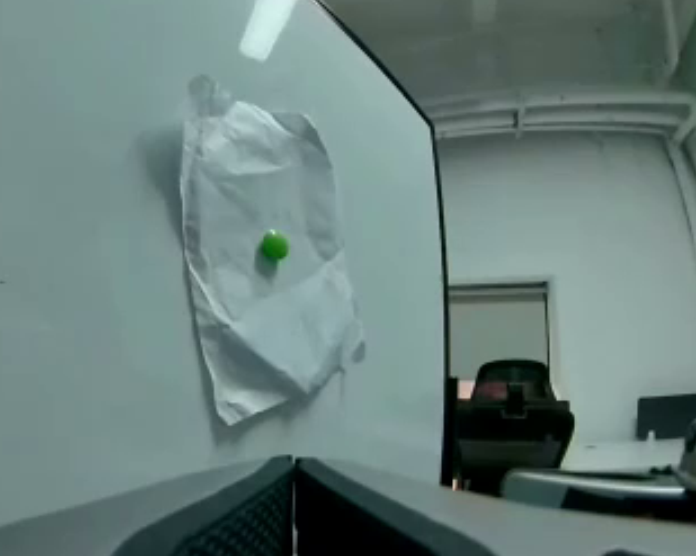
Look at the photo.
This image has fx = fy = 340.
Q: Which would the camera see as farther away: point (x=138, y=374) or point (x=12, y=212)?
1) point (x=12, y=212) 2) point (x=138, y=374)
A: 2
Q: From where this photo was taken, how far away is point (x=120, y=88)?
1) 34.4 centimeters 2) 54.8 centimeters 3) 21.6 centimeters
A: 3
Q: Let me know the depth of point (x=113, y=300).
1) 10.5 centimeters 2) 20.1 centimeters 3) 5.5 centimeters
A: 2
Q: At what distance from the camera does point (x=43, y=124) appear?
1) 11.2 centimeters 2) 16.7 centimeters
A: 2
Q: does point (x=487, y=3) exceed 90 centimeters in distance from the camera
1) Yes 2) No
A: 1
